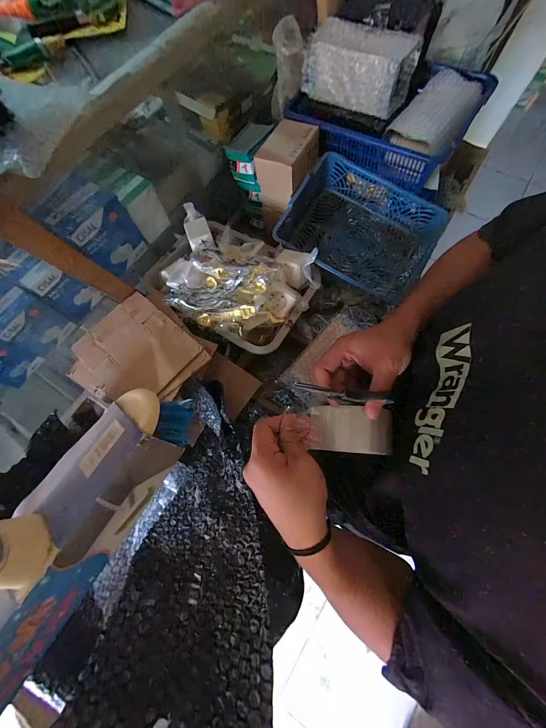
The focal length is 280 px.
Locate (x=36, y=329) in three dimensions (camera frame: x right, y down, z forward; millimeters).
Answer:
(-395, -57, 461)

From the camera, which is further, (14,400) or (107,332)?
(14,400)

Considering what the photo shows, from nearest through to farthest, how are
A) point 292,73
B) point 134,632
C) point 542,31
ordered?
point 134,632 → point 292,73 → point 542,31

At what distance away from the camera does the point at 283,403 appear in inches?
22.04

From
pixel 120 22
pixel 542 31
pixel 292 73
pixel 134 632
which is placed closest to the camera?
pixel 134 632

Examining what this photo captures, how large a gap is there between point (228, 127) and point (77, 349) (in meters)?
0.546

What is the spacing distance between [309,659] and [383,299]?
129.9cm

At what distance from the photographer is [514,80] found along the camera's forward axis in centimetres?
98.6

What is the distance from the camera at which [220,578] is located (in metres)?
0.323

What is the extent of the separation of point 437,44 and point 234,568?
3.007 feet

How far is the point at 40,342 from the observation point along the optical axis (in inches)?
18.81

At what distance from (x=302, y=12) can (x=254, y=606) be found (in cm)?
112.8

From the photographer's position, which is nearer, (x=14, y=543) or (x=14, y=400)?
(x=14, y=543)

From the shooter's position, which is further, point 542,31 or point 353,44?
point 542,31

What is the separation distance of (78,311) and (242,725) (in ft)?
1.955

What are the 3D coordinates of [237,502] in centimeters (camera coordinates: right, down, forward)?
(-4.3, 16.8, 33.5)

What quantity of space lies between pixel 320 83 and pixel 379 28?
11.4 cm

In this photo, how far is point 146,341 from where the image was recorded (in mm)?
493

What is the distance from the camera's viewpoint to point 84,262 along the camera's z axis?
1.427ft

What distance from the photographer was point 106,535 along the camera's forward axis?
0.175 m

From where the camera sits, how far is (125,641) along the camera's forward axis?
302 millimetres

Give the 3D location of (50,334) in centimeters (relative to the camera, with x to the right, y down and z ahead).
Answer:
(-39.1, -5.2, 48.6)

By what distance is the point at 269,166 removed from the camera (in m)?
0.533
